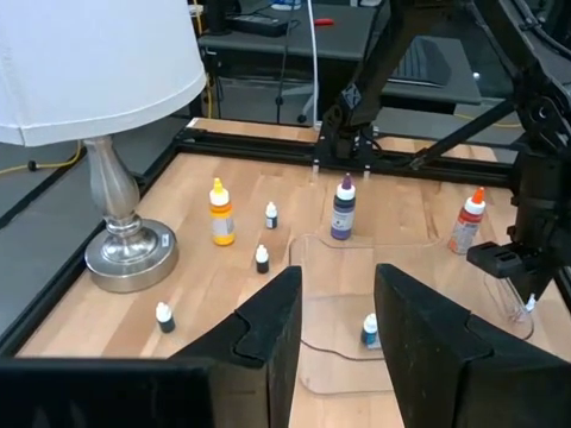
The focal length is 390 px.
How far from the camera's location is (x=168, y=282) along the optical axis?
1.887 ft

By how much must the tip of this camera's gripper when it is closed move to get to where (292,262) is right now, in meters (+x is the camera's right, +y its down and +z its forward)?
(-0.004, 0.056, 0.502)

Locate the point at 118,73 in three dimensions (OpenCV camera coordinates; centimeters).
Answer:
(-14.1, -11.9, 33.2)

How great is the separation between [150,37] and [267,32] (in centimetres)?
89.1

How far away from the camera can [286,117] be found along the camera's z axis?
9.036 ft

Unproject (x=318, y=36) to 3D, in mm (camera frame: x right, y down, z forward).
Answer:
(100, -535, 1160)

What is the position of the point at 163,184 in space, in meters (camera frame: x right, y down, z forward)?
(-0.242, -0.058, 0.781)

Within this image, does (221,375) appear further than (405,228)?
No

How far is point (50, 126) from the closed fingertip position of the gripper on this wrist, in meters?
0.303

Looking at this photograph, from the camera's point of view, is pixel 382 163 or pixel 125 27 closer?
pixel 125 27

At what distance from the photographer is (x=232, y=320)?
0.237 feet

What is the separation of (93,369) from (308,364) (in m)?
0.470

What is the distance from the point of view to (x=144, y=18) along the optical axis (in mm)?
336

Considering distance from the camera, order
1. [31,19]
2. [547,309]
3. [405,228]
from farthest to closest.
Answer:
[405,228], [547,309], [31,19]

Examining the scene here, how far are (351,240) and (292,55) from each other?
647 mm

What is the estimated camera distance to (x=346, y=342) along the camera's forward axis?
1.626ft

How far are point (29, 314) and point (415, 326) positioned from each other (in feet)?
1.872

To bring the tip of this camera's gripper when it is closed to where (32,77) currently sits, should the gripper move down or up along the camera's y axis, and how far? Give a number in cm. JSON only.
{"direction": "up", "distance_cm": 12.4}

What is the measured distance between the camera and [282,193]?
765 millimetres

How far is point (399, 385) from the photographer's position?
0.085 metres

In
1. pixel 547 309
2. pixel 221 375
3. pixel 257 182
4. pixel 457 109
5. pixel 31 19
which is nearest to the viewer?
pixel 221 375

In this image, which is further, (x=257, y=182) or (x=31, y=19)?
(x=257, y=182)

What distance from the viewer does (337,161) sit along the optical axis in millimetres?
830

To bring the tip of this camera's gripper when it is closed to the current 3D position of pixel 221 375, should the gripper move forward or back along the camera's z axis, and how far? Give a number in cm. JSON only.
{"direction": "back", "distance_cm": 6.9}

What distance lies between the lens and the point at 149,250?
0.567 m

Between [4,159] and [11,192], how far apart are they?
0.449m

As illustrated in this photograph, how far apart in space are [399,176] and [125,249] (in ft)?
1.838
